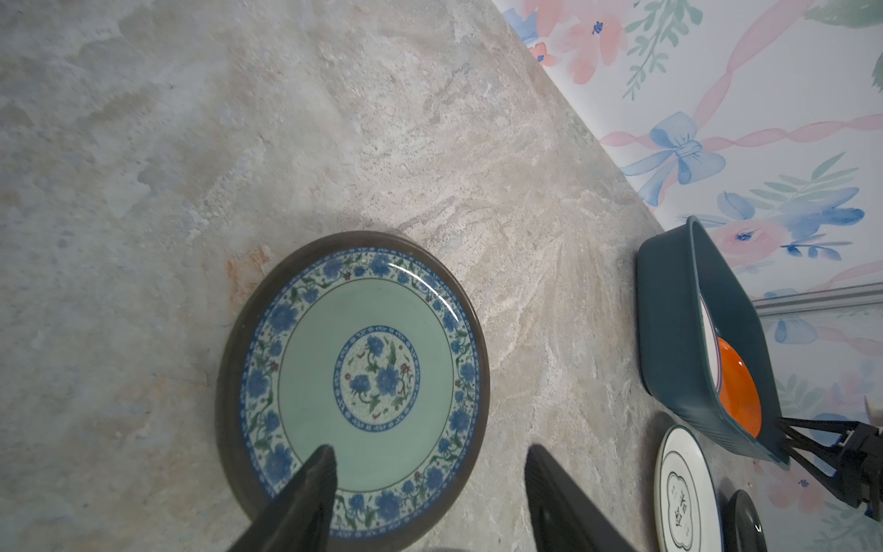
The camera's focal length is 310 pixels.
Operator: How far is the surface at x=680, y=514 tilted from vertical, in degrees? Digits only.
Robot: 90
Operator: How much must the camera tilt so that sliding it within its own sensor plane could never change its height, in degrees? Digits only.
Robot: 41
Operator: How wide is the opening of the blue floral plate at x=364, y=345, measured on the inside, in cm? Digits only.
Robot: 14.0
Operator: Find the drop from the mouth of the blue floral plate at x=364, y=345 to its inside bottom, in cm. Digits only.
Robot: 1.5
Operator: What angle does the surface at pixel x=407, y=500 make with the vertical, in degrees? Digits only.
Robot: 56
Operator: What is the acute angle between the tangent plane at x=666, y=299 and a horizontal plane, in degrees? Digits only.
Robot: 78
